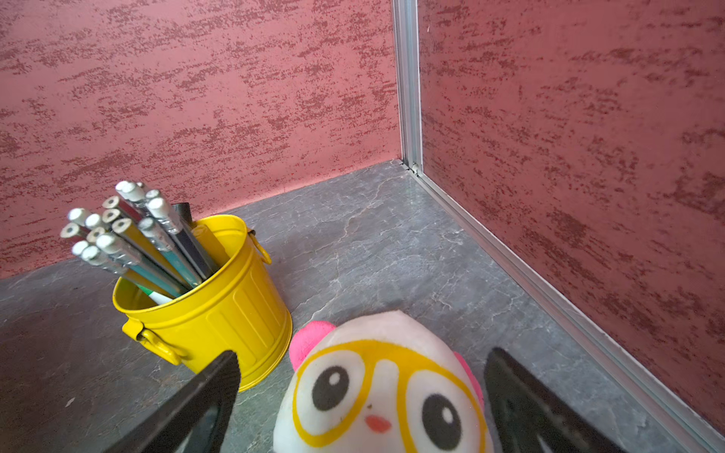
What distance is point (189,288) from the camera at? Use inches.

About 6.5 inches from the camera.

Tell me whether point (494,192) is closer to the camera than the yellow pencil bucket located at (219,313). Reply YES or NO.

NO.

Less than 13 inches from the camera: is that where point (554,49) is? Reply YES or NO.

YES.

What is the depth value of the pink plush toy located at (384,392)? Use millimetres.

The camera is 127 millimetres from the pink plush toy located at (384,392).

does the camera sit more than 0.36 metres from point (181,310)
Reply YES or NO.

NO.

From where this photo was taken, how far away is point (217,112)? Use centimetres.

Looks like 42.5 centimetres.

